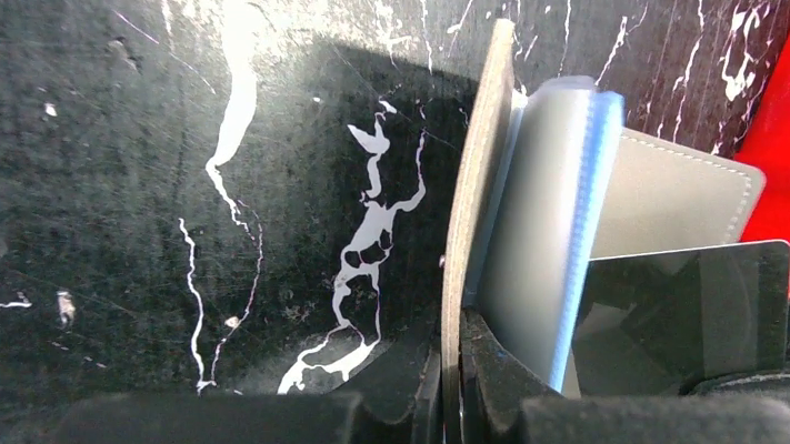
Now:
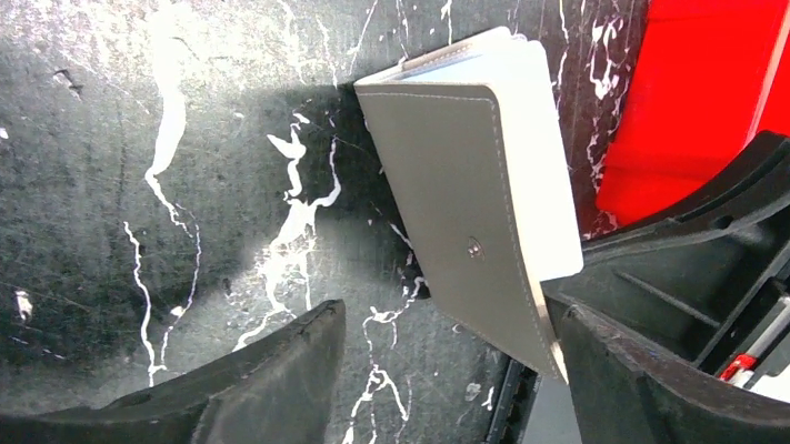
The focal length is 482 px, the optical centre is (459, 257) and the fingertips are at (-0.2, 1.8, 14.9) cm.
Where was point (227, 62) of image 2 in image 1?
[308, 36]
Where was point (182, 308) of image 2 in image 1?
[238, 318]
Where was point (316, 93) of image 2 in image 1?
[407, 78]
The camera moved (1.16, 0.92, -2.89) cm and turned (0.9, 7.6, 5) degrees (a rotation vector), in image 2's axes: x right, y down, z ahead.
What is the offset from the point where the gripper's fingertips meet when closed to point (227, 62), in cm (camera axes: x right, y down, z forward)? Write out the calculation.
Match in image 1: (308, 36)
Lens distortion: small, but the shift is too small to rely on once the turn is undone
Depth by eye ≈ 14.3 cm
Right of the camera ≈ -7.0 cm
Down from the camera ≈ -5.9 cm
Offset = (right, down, depth) - fingertips = (-7.0, -5.9, 14.3) - (-0.2, 1.8, 14.9) = (-6.8, -7.7, -0.6) cm
Between the fingers? no
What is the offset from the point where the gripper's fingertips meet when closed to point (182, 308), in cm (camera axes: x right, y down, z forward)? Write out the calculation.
Match in image 1: (238, 318)
Lens distortion: small
With the camera's turn undone = (238, 318) rotated by (-0.9, -7.6, -5) degrees = (162, 354)
Parallax in y = 354 - 308 = 46 px
Pixels from centre = 354 - 257 = 97 px
Depth = (focal length × move down - pixels from centre × move ahead) / parallax = (482 × 0.92 - 97 × (-2.89)) / 46 = (443.44 - (-280.33)) / 46 = 723.77 / 46 = 15.7 cm
Right of the camera = (x - centre x) × depth / focal length = (182 - 459) × 15.7 / 482 = -9.0 cm
Down from the camera = (y - centre y) × depth / focal length = (308 - 257) × 15.7 / 482 = 1.7 cm
Offset = (right, down, depth) - fingertips = (-9.0, 1.7, 15.7) - (-0.2, 1.8, 14.9) = (-8.8, -0.1, 0.8) cm
Between the fingers? no
